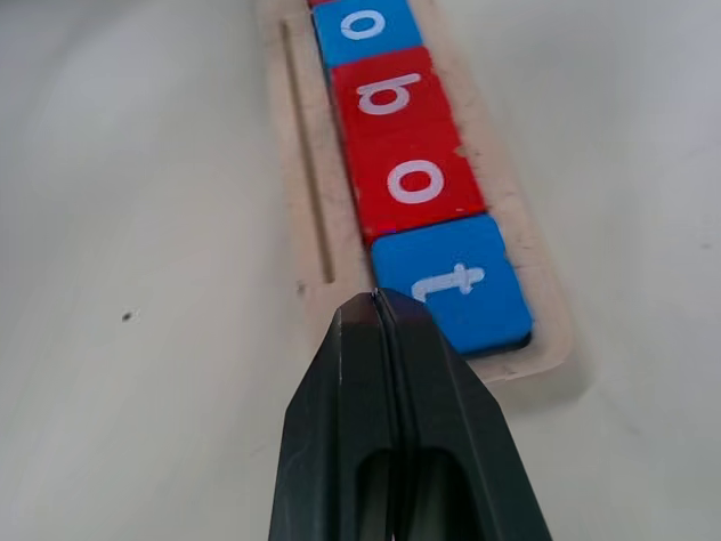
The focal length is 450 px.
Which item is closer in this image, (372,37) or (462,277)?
(462,277)

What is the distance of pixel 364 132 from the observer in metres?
0.13

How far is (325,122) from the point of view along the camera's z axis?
140 mm

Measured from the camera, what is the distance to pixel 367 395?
0.06 m

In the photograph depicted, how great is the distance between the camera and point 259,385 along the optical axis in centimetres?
12.5

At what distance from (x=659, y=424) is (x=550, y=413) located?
2.5 centimetres

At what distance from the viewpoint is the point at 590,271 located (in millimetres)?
125

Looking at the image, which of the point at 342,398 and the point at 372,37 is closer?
the point at 342,398

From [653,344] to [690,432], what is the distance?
2.1cm

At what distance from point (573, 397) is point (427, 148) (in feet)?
0.24

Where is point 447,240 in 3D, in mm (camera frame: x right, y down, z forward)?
(21, -7, 109)

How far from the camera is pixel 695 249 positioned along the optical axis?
123 millimetres

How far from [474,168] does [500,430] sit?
0.08 meters

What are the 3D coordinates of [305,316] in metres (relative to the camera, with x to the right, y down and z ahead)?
(-0.014, 0.012, 0.116)

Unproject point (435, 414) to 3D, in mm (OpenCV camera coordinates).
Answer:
(10, 20, 61)

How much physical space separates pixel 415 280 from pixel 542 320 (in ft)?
0.10

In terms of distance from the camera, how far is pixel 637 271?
123mm

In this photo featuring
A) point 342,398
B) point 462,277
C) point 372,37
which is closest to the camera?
point 342,398

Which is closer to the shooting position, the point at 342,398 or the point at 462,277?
the point at 342,398

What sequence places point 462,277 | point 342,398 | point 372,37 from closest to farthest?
point 342,398, point 462,277, point 372,37

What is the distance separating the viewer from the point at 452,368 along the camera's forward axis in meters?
0.07

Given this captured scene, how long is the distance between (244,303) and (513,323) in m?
0.08

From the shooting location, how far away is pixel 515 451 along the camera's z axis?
6.3cm
